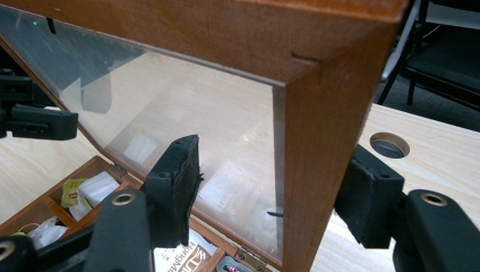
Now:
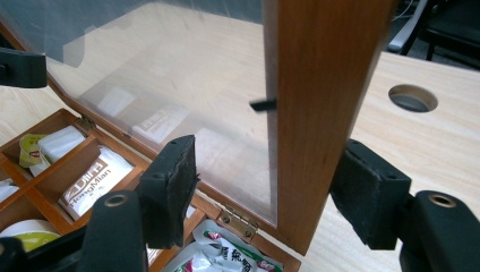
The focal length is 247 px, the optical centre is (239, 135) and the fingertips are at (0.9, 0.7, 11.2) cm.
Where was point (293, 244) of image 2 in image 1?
out of view
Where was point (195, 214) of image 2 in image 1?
[217, 252]
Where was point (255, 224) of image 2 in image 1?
[265, 261]
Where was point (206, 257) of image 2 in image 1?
out of view
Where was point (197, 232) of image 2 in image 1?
[219, 266]
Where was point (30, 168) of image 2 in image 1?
[69, 208]
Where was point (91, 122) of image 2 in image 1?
[123, 169]
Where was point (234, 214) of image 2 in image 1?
[248, 252]
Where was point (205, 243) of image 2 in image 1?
out of view
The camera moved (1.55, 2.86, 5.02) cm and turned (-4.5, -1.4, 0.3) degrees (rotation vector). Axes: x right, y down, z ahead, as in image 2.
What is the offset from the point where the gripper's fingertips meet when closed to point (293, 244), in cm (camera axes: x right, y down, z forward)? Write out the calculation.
In image 1: out of view, so can't triangulate
Estimated depth ≈ 13.4 cm
Right of the camera = (x - centre x) × depth / focal length = (293 - 239) × 13.4 / 247 = 2.9 cm
Down from the camera = (y - centre y) × depth / focal length = (244 - 135) × 13.4 / 247 = 5.9 cm
Offset = (right, down, depth) - fingertips = (2.9, 5.9, 13.4) - (0.9, 0.7, 11.2) = (2.0, 5.2, 2.2) cm
Would the fingertips close on that exact spot? no
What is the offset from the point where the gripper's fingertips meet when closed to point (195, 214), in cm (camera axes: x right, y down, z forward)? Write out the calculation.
In image 1: (217, 252)
Lens distortion: small
With the camera's turn undone = (217, 252) rotated by (4.5, 1.4, -0.3) degrees = (224, 229)
Disparity in x = 224 - 195 = 29 px
Pixels from centre = 224 - 239 = -15 px
Depth = (focal length × move right - pixels from centre × move ahead) / disparity = (247 × 1.55 - (-15) × 5.02) / 29 = (382.85 - (-75.3)) / 29 = 458.15 / 29 = 15.8 cm
Right of the camera = (x - centre x) × depth / focal length = (195 - 239) × 15.8 / 247 = -2.8 cm
Down from the camera = (y - centre y) × depth / focal length = (214 - 135) × 15.8 / 247 = 5.1 cm
Offset = (right, down, depth) - fingertips = (-2.8, 5.1, 15.8) - (0.9, 0.7, 11.2) = (-3.7, 4.4, 4.6) cm
Would the fingertips close on that exact spot? no
